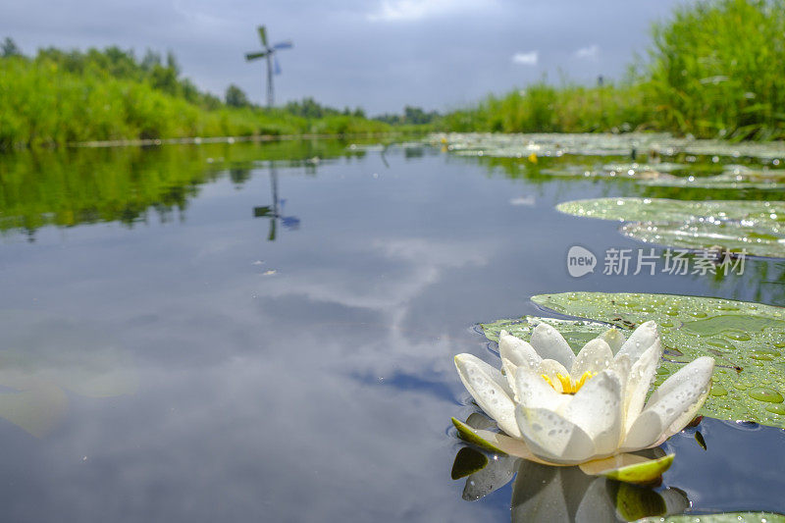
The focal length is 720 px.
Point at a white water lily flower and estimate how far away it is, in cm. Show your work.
Position in the image: (585, 392)
Edge pixels: (467, 389), (705, 396)
Size in the image = sqrt((705 - 467)^2 + (396 - 389)^2) = 238 px
Physical size ≈ 10.9 cm
Depth = focal length * physical size / size in the image = 720 * 10.9 / 238 = 33.0 cm
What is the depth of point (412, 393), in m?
0.41
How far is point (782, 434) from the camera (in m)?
0.36
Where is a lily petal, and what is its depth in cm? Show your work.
Position in the image: (671, 404)
Edge pixels: (624, 450), (713, 359)
Size in the image = sqrt((713 - 624)^2 + (450 - 359)^2) = 127 px
Physical size ≈ 5.8 cm
Depth = focal length * physical size / size in the image = 720 * 5.8 / 127 = 32.9 cm
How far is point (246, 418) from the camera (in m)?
0.38
